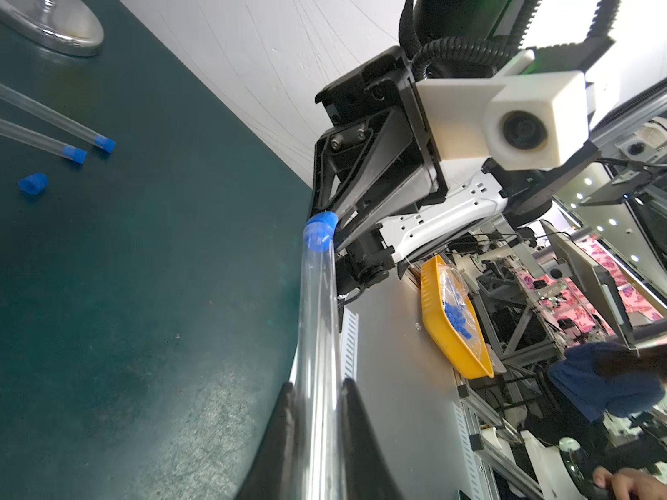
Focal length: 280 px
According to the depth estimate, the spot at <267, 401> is 35.3 centimetres from the camera.
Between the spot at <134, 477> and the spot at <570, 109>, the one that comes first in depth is the spot at <570, 109>.
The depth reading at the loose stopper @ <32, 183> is 26.2 centimetres.
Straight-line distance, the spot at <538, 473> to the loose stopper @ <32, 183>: 116.1 centimetres.
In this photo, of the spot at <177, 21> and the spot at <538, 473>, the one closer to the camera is the spot at <177, 21>.
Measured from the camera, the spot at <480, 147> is 16.8 centimetres away.
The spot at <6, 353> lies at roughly 20.6 centimetres from the camera.
